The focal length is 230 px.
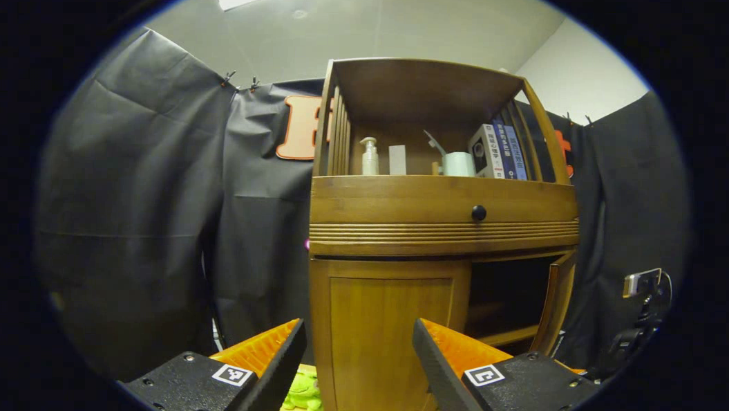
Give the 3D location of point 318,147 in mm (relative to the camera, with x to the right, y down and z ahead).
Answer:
(-90, -129, 414)

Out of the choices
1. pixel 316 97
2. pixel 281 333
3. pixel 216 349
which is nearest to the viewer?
pixel 281 333

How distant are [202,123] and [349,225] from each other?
25.81 inches

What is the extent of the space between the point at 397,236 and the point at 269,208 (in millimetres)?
499

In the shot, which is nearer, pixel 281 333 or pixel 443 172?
pixel 281 333

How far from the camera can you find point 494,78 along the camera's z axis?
44.8 centimetres

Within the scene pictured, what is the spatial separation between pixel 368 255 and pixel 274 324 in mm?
564

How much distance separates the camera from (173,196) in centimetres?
41.7

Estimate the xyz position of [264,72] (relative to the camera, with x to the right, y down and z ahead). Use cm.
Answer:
(-64.1, -100.2, 109.8)

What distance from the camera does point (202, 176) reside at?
21.22 inches

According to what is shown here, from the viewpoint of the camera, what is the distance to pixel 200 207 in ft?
1.675

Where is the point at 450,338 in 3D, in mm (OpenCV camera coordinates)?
(53, 89, 102)

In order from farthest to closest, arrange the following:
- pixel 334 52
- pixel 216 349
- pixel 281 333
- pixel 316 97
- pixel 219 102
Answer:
pixel 334 52 → pixel 316 97 → pixel 219 102 → pixel 216 349 → pixel 281 333

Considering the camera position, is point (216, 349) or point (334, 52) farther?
point (334, 52)

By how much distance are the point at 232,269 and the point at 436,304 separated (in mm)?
595

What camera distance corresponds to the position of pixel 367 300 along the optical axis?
0.325 meters

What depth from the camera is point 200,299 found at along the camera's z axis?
1.526 ft

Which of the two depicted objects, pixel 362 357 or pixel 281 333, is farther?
pixel 362 357

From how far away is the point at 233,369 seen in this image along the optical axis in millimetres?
54

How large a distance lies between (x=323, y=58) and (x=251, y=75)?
1.599 ft

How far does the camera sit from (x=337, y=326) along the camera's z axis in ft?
1.055

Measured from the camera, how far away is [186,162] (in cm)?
47.6

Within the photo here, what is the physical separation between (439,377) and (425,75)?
68.3 centimetres
